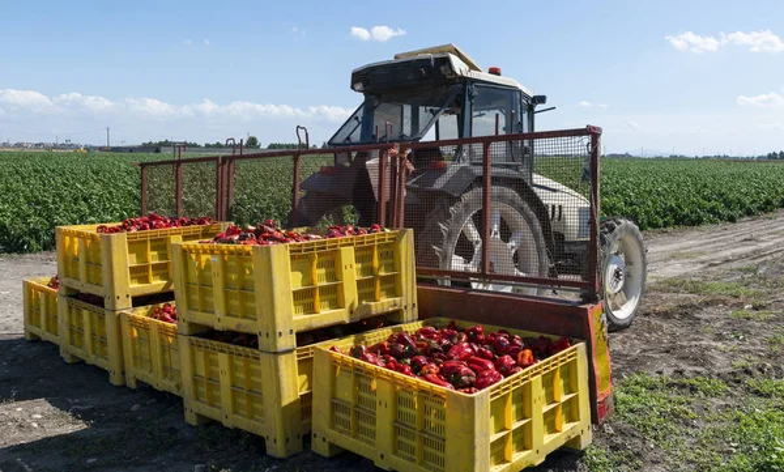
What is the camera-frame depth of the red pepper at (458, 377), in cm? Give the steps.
Edges: (445, 376), (476, 376)
Physical size across the view ≈ 18.3 cm
Size in the image = 476 − 445 = 31 px
Focal length ≈ 690 px
Distance from the camera = focal length × physical size ÷ size in the image = 690 × 18.3 ÷ 31 = 407.3 cm
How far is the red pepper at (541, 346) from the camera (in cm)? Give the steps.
Edges: (528, 345), (552, 345)
Physical size across the view ≈ 16.8 cm
Size in the image = 552 − 528 = 24 px
Distance from the camera = focal length × physical size ÷ size in the image = 690 × 16.8 ÷ 24 = 483.0 cm
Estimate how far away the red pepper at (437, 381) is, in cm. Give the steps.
Edges: (421, 377), (452, 386)
Physical size across the view ≈ 19.2 cm
Size in the image = √((452 − 421)² + (386 − 377)²) = 32 px
Distance from the camera = focal length × physical size ÷ size in the image = 690 × 19.2 ÷ 32 = 414.0 cm
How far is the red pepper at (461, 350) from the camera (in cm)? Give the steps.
Edges: (447, 353), (474, 353)
Physical size across the view ≈ 17.6 cm
Size in the image = 474 − 447 = 27 px
Distance from the camera = focal length × physical size ÷ size in the image = 690 × 17.6 ÷ 27 = 449.8 cm
